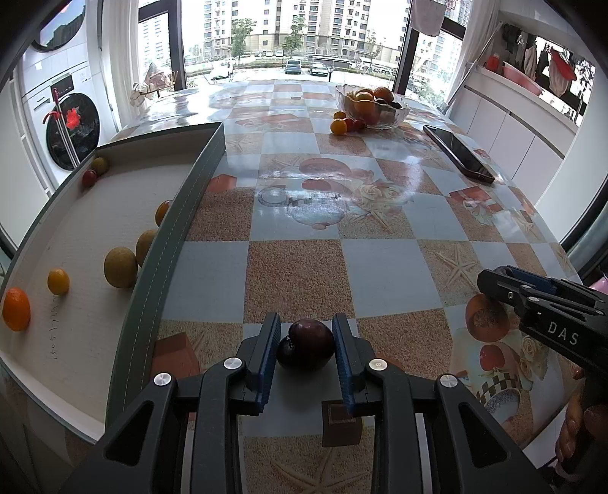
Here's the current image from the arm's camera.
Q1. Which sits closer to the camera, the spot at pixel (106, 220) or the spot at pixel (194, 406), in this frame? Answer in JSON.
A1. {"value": "spot at pixel (194, 406)"}

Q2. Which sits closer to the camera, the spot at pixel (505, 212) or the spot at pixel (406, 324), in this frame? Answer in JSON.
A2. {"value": "spot at pixel (406, 324)"}

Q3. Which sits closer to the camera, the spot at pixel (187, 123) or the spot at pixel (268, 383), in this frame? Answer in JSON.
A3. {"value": "spot at pixel (268, 383)"}

